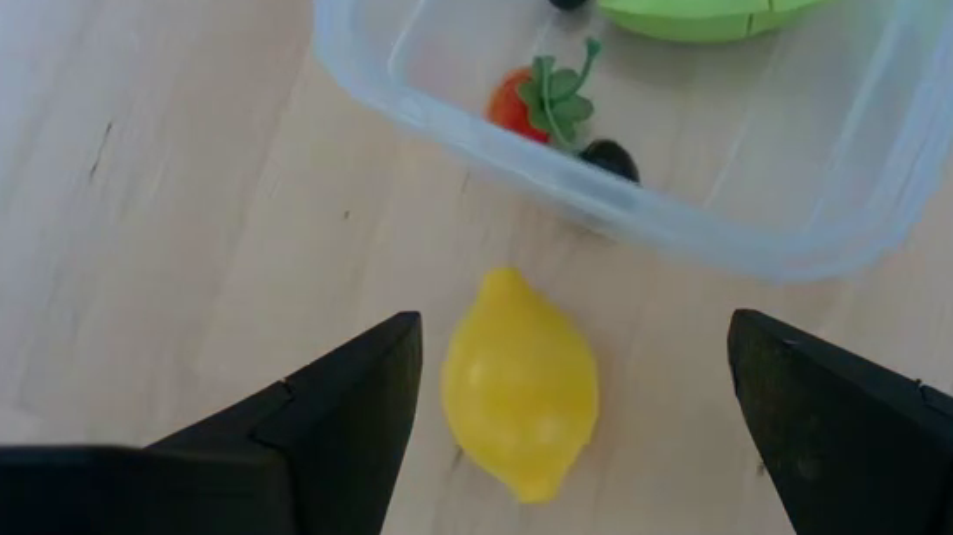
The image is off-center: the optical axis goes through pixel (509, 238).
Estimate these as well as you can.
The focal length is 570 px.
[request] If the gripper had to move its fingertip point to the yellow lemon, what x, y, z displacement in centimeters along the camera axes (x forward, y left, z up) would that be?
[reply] [3.7, 0.7, -1.4]
